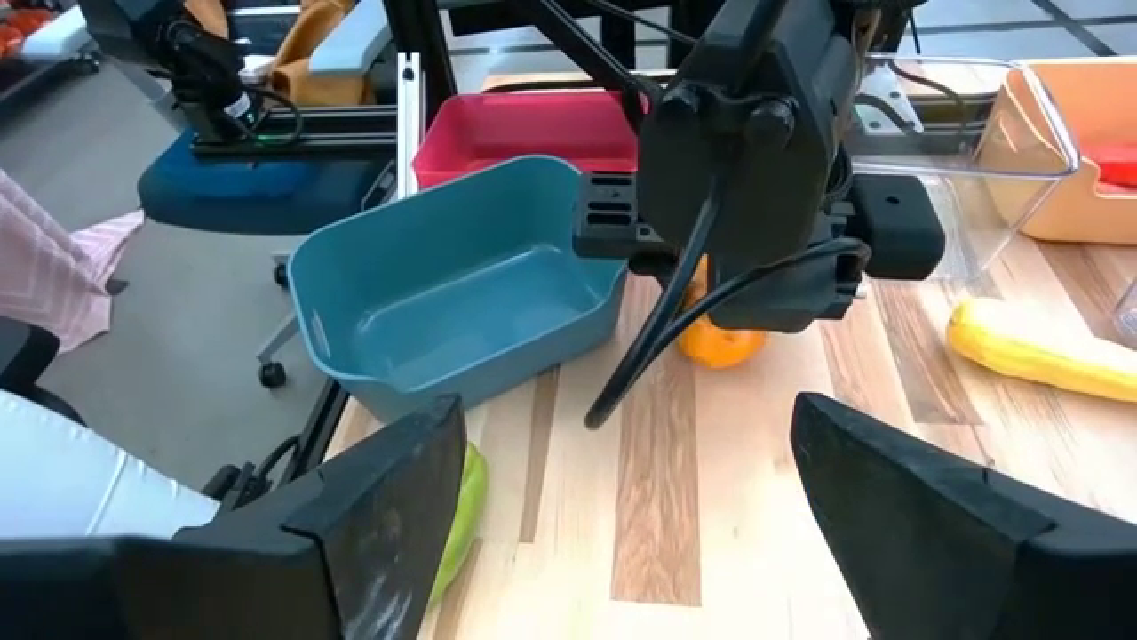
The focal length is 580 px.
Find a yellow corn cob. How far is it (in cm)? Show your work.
Location: (1001, 336)
Edge pixels: (1035, 380), (1055, 327)
Apparent span = √((1055 - 1035)² + (380 - 327)²) = 57 px
True span ≈ 3.4 cm
Depth = focal length × true span / apparent span = 580 × 3.4 / 57 = 34.6 cm
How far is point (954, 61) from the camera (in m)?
0.596
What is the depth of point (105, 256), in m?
1.887
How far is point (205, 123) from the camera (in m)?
0.589
